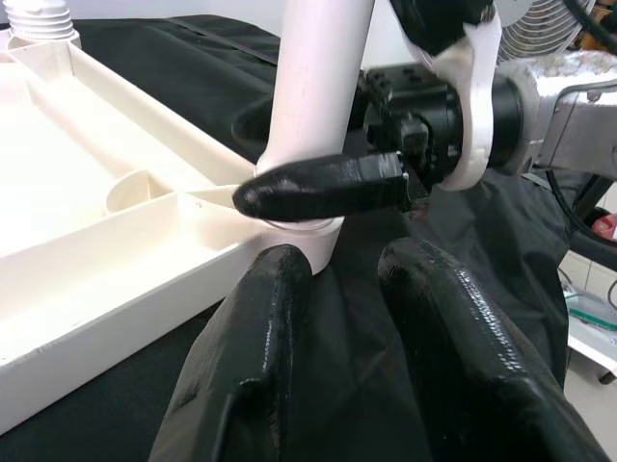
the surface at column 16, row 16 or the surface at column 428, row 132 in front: The surface at column 428, row 132.
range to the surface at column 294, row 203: 14.7 cm.
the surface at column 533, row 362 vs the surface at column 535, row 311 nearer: The surface at column 533, row 362.
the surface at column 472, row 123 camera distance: 15.8 cm.
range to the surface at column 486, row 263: 29.1 cm.
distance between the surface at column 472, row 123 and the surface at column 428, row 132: 1.8 cm.
